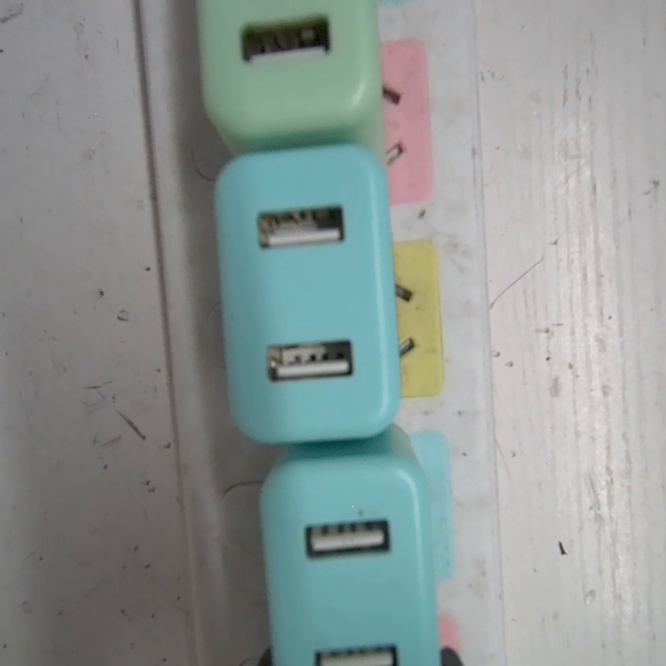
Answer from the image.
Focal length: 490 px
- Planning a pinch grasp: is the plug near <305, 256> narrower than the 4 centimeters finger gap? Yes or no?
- Yes
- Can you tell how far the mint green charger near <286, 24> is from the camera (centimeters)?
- Along the camera's viewing axis, the mint green charger near <286, 24> is 6.9 centimeters out.
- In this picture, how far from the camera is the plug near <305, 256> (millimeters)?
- The range from the camera to the plug near <305, 256> is 70 millimeters.
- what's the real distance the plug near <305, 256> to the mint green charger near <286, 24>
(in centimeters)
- The plug near <305, 256> and the mint green charger near <286, 24> sit about 3.1 centimeters from each other.
